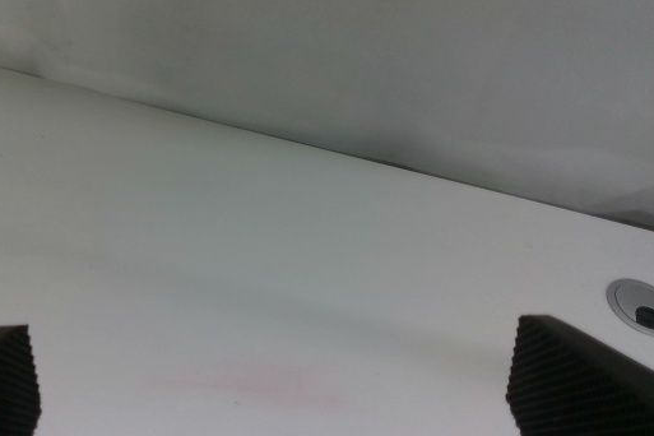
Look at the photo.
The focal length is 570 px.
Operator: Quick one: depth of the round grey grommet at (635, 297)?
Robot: around 44.7 cm
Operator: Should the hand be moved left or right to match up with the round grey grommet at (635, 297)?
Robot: right
